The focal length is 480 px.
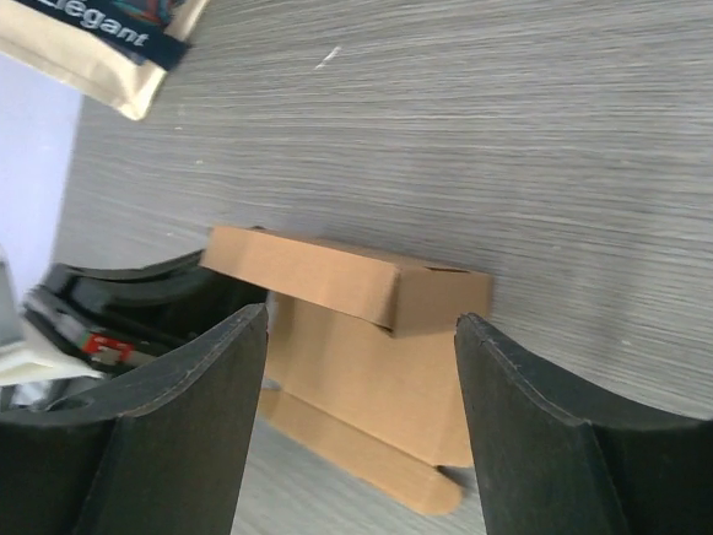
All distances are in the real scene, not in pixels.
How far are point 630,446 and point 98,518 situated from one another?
6.7 centimetres

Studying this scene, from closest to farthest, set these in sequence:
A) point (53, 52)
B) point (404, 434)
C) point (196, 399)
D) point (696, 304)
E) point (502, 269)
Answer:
point (196, 399)
point (696, 304)
point (502, 269)
point (404, 434)
point (53, 52)

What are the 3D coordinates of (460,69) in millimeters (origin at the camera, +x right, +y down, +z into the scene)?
(60, -114, 272)

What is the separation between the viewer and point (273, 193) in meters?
0.362

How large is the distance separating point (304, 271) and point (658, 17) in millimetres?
197

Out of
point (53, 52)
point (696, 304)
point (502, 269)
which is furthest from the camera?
point (53, 52)

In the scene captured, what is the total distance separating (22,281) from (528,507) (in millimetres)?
759

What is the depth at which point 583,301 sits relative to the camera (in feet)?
0.723

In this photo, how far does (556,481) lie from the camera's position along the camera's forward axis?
0.071 metres

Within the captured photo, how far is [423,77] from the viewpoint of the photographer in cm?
28.7

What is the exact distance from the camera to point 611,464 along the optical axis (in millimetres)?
56

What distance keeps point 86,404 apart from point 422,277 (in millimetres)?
142

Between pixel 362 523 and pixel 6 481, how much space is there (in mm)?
273

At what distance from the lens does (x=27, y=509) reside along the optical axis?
0.172 ft

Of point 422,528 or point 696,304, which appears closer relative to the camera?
point 696,304

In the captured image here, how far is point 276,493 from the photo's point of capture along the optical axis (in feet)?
1.090

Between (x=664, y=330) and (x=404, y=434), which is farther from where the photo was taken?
(x=404, y=434)

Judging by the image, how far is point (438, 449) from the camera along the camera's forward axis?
258 millimetres

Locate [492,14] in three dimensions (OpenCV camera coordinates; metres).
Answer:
(0.076, -0.141, 0.262)

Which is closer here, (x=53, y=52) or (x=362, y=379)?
(x=362, y=379)

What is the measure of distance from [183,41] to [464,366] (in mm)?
448

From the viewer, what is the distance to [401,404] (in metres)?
0.274

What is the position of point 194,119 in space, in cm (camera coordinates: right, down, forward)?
(-14.8, -13.5, 43.9)
